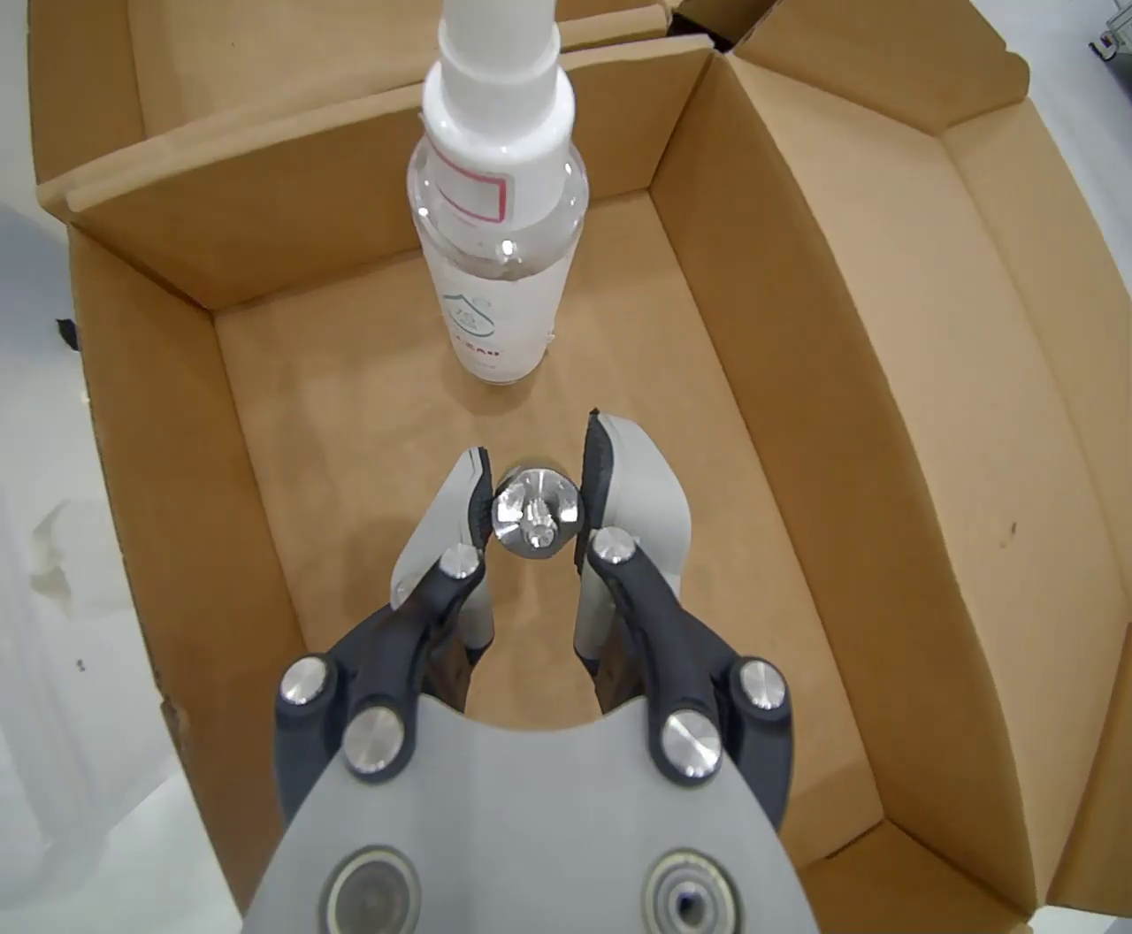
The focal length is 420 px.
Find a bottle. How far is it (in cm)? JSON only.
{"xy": [495, 212], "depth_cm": 7.9}
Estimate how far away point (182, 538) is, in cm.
12.1
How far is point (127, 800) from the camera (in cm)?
15.2
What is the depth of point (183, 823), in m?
0.154
